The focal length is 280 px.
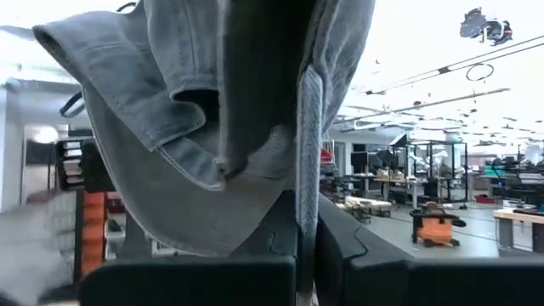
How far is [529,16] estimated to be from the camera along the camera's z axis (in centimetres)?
352.7

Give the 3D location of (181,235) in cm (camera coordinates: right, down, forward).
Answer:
(-4.8, 4.2, 14.2)

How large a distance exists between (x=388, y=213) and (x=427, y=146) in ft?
10.24

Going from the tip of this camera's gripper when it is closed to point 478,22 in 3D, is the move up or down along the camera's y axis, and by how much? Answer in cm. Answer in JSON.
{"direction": "up", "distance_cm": 181.8}

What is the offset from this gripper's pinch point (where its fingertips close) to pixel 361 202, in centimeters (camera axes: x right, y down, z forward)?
(93.9, 49.4, 283.3)

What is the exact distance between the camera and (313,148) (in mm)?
77

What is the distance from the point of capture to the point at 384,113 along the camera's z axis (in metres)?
5.50

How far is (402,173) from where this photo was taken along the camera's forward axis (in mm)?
5602

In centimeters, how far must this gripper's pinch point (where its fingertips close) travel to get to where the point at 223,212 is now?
5.1

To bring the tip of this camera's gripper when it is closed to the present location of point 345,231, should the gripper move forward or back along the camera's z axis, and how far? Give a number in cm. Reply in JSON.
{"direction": "back", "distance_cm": 3.9}

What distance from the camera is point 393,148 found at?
563.1cm

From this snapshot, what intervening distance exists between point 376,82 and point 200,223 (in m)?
5.32

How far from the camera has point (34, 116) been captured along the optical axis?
170.61 inches

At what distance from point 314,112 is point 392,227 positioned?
5049mm

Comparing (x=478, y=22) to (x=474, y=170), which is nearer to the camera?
(x=478, y=22)

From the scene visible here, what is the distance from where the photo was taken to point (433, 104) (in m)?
5.17

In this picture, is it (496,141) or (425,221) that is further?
(496,141)

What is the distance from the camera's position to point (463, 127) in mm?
5322

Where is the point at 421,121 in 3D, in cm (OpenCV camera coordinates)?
(301.3, -68.9, 555.5)

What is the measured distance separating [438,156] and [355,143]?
1632 millimetres

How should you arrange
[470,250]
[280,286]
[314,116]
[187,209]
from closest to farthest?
[280,286], [314,116], [187,209], [470,250]

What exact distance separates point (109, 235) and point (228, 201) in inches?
87.57

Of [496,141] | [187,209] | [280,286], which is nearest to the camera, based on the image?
[280,286]

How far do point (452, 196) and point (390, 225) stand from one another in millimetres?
1726

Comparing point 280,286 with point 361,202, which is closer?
point 280,286

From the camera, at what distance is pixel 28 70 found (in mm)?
4311

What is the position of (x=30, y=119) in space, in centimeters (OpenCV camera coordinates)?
(-386.5, -56.5, 431.4)
